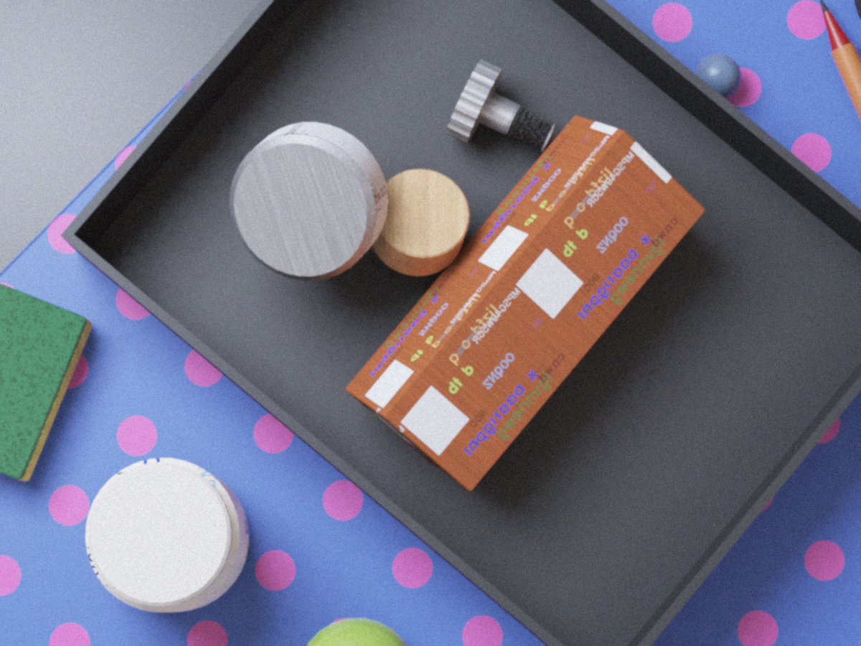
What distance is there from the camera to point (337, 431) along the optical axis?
5.318 feet

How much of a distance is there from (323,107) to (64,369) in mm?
217

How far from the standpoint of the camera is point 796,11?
5.407 ft

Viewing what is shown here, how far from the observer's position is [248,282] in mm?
1630

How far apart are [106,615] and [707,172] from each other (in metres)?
0.44

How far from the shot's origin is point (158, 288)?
5.347 feet

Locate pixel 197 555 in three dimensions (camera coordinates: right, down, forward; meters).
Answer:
(-0.127, 0.126, 1.513)

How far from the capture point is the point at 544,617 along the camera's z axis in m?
1.61

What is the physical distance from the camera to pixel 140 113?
236.2 cm

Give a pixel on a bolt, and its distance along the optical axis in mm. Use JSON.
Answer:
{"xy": [495, 111], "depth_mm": 1606}

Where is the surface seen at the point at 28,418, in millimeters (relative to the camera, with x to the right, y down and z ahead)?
(-231, 55, 1594)

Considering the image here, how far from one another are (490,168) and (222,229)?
0.16 meters

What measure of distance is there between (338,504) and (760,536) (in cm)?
24.7

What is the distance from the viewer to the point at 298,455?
1623 mm

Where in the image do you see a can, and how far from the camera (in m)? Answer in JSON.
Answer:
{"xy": [308, 201], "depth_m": 1.538}

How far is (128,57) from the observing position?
7.766ft
